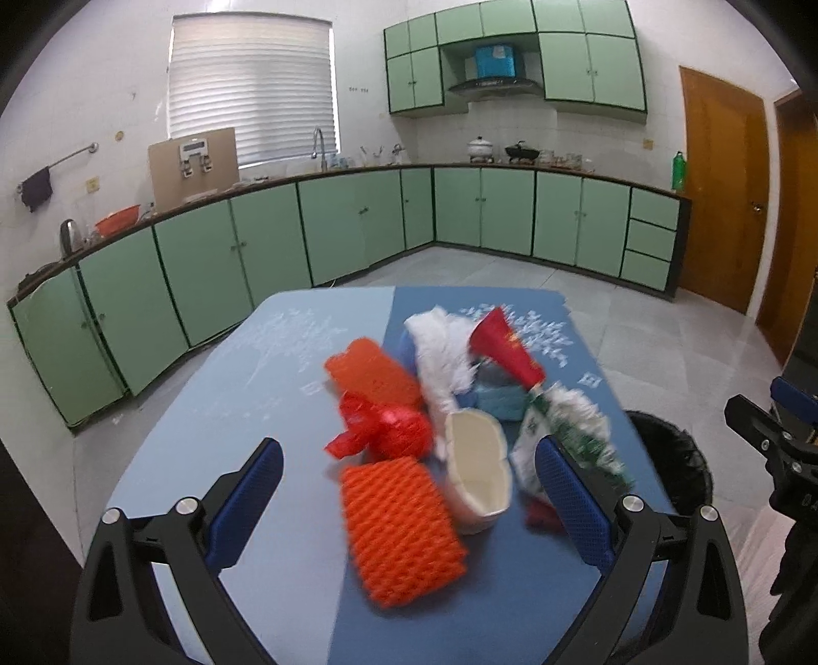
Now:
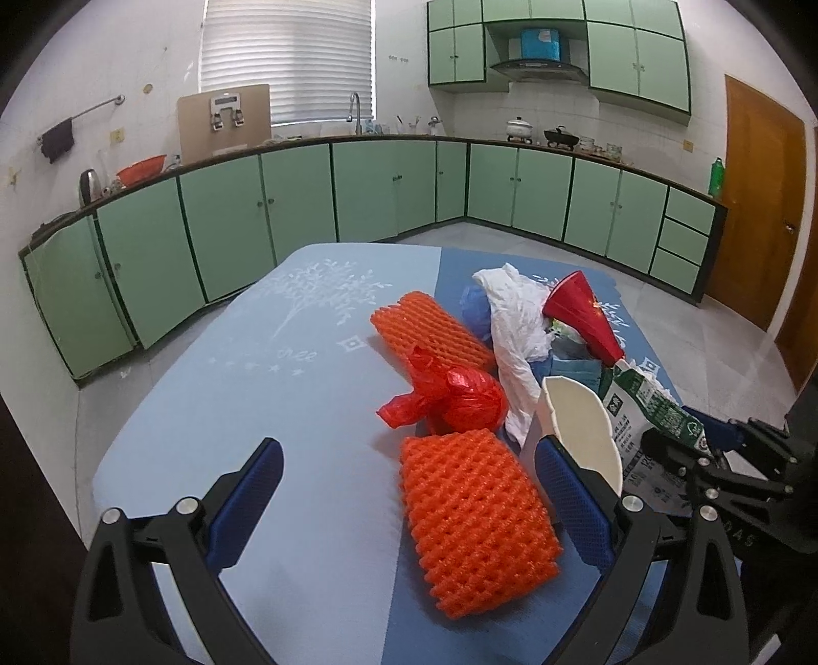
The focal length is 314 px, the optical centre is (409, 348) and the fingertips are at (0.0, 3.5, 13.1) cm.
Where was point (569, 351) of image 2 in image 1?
[498, 379]
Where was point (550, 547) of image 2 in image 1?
[451, 550]
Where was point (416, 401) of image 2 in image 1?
[352, 437]
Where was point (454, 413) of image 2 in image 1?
[386, 444]
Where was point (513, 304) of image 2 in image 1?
[435, 346]
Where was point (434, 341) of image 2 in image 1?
[376, 383]
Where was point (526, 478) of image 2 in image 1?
[438, 495]
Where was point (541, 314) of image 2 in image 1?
[467, 350]
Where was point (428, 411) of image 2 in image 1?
[367, 443]
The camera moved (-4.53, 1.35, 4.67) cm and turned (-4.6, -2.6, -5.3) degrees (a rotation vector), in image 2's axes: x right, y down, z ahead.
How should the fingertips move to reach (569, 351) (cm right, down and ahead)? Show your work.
Same point in image 1: (498, 379)
Lens distortion: too large to triangulate
Depth: about 24.3 cm
Right of the camera: about 13.7 cm
Down from the camera: about 0.2 cm
Offset = (right, down, depth) - fingertips = (13.7, 0.2, 24.3) - (0.0, 3.5, 13.1) = (13.7, -3.3, 11.2) cm
Between the fingers? no
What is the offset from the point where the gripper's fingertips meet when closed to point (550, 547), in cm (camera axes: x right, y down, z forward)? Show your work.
Same point in image 1: (451, 550)
Lens distortion: too large to triangulate
Depth: about 11.3 cm
Right of the camera: about 6.5 cm
Down from the camera: about 9.2 cm
Offset = (right, down, depth) - fingertips = (6.5, 9.2, 11.3) - (0.0, 3.5, 13.1) = (6.5, 5.7, -1.8) cm
Between the fingers? no
